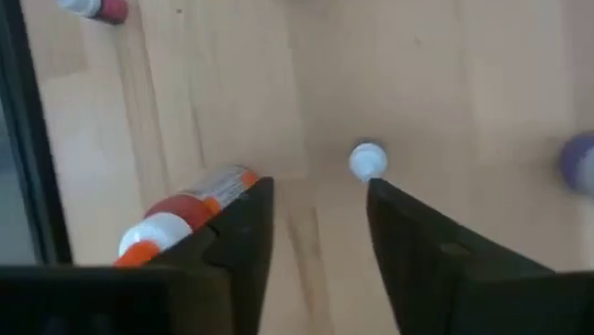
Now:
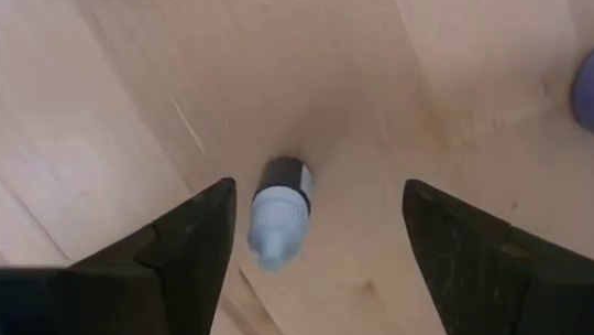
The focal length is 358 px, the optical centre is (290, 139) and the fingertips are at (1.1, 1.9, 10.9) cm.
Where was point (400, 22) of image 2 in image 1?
[467, 81]
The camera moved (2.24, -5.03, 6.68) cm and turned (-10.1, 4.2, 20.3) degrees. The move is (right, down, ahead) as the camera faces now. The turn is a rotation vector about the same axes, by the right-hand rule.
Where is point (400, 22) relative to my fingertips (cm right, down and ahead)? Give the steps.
In image 1: (467, 81)
Lens distortion: small
Corrected for the turn = (467, 81) rotated by (10.1, -4.2, -20.3) degrees = (403, -38)
Disparity in y = -38 - 22 = -60 px
Pixels from centre = -38 - 139 = -177 px
Depth = (focal length * move down - pixels from centre * move ahead) / disparity = (358 * (-5.03) - (-177) * 6.68) / (-60) = (-1800.74 - (-1182.36)) / (-60) = -618.38 / (-60) = 10.3 cm
Right of the camera = (x - centre x) * depth / focal length = (400 - 290) * 10.3 / 358 = 3.2 cm
Down from the camera = (y - centre y) * depth / focal length = (22 - 139) * 10.3 / 358 = -3.4 cm
From the fingertips = (right, down, depth) - fingertips = (3.2, -3.4, 10.3) - (1.1, 1.9, 10.9) = (2.1, -5.3, -0.6) cm
If I closed now, would that point be between the fingertips? no
